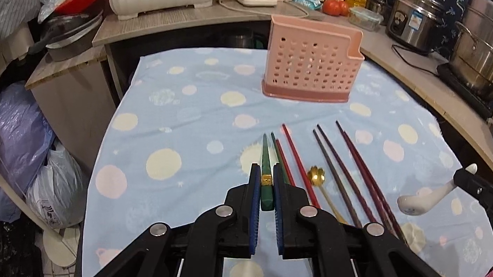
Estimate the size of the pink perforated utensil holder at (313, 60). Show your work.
True span ≈ 15.9 cm
Edges: (308, 101), (320, 21)
Span in the image = √((320 − 308)² + (101 − 21)²) = 81 px
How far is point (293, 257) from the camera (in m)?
0.062
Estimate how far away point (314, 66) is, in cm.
37.5
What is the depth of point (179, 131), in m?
0.316
